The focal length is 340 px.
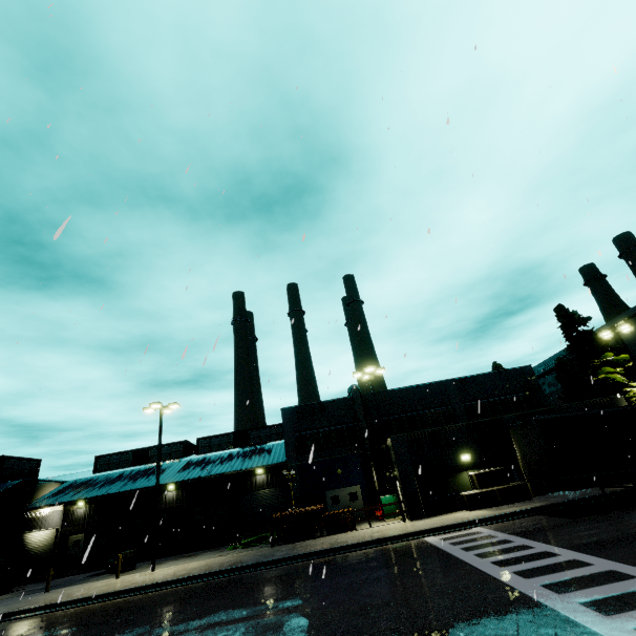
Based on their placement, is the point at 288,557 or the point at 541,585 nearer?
the point at 541,585

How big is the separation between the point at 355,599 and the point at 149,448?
38.7 metres

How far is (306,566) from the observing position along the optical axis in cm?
1512

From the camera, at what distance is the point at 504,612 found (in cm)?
702

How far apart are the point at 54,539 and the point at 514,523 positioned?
41.8m

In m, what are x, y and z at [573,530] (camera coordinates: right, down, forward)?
(9.47, 7.93, 12.47)

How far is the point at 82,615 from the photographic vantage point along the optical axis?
13.9 m

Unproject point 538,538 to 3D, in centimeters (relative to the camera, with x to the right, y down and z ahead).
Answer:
(802, 807, 1223)

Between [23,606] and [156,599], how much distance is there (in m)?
8.82

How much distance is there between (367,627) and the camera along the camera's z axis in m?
7.59

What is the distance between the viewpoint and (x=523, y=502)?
65.3ft

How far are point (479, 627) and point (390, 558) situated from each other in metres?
7.78

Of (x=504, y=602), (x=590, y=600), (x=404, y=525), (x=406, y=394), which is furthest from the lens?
(x=406, y=394)

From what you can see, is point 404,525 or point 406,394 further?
point 406,394

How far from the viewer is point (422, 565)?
11728 millimetres

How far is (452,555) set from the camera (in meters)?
12.2

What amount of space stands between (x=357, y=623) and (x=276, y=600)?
421cm

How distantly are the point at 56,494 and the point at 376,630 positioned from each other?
38099mm

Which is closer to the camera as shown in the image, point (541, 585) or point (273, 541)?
point (541, 585)

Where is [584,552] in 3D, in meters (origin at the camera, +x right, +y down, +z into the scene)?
(7.74, 6.87, 9.79)

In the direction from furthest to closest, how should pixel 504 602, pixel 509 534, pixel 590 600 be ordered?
1. pixel 509 534
2. pixel 504 602
3. pixel 590 600

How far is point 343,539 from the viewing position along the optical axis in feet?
61.0

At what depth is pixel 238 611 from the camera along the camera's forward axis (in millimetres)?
10520
